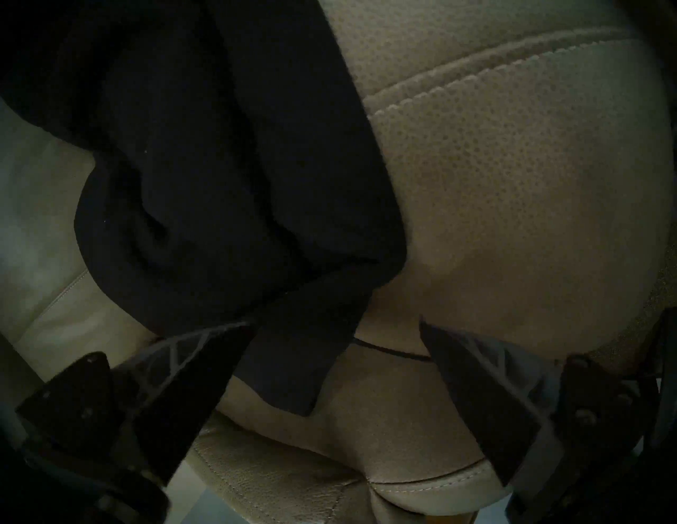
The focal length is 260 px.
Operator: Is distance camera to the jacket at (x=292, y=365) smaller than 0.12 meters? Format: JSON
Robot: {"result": false}
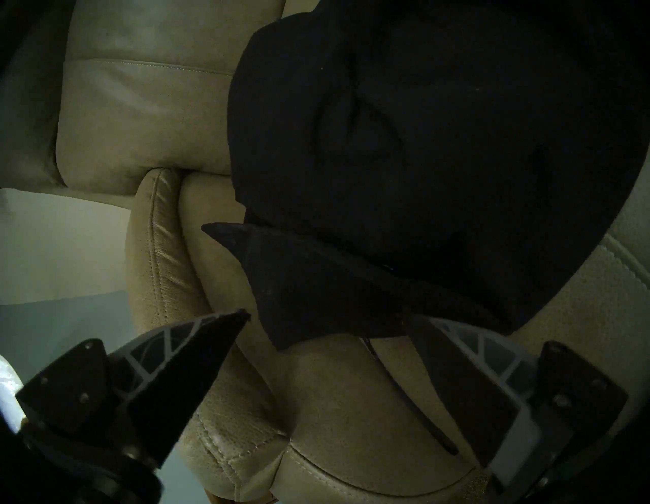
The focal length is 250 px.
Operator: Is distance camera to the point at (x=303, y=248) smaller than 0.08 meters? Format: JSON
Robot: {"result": false}
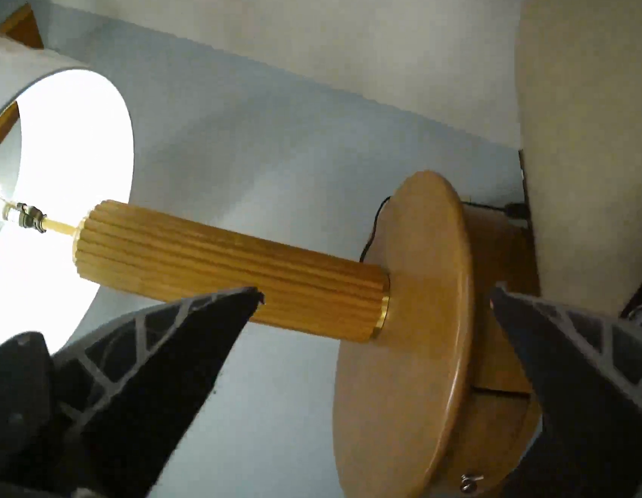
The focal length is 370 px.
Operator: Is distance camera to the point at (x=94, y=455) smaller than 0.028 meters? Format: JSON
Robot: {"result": false}
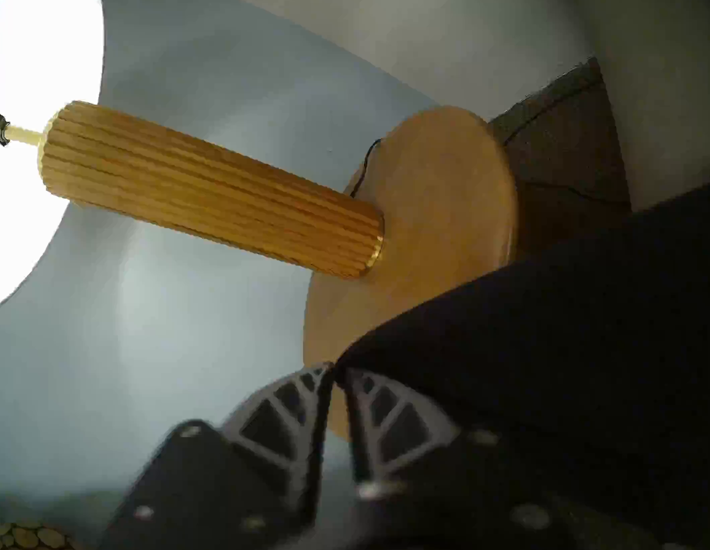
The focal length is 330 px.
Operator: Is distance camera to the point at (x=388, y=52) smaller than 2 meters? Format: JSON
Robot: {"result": true}
